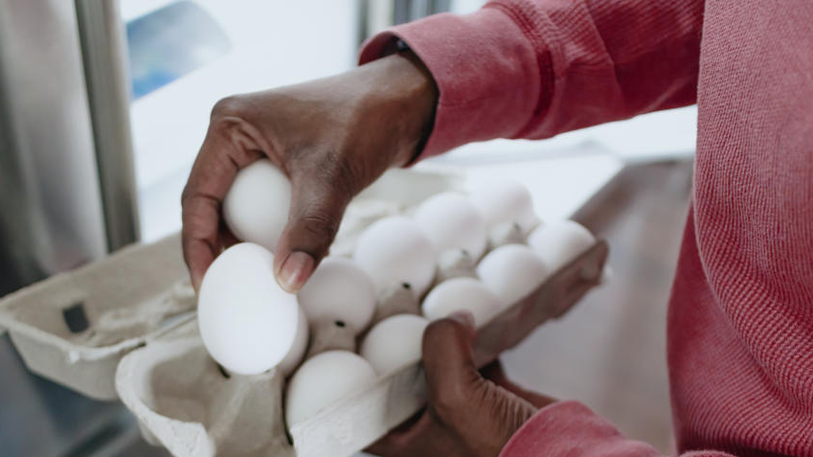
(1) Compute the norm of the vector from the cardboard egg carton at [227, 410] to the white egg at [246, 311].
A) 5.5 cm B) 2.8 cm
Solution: A)
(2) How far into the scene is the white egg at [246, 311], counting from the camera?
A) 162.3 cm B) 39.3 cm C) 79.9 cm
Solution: B)
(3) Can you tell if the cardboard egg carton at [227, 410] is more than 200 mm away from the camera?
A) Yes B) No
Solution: A)
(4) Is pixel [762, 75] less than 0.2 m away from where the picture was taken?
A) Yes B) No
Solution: B)
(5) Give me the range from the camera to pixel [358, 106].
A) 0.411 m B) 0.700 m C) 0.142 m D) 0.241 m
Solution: A)
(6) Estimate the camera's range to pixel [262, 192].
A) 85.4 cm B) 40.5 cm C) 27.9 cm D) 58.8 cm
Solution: B)
